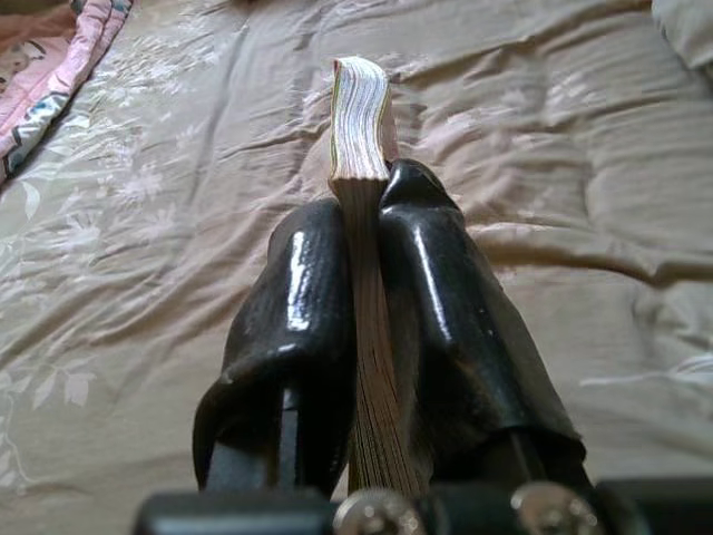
<question>what depth is pixel column 609, row 458 at</question>
<answer>0.26 meters</answer>
<question>Which sits further from the lens, pixel column 162, row 18 or pixel column 266, row 149?</question>
<answer>Pixel column 162, row 18</answer>
<question>Range to pixel column 58, row 270?</question>
<answer>0.54 meters</answer>
<question>How much more distant than pixel column 531, row 247 is pixel column 245, row 27?</question>
<answer>0.47 meters</answer>
<question>What's the distance to pixel column 496, row 475 from the camera position?</question>
<answer>0.07 meters</answer>
<question>distance pixel column 245, row 27 and pixel column 609, row 458</question>
<answer>0.88 meters</answer>
<question>How far are pixel column 266, row 149 and pixel column 496, row 475 from each other?</question>
<answer>0.56 meters</answer>
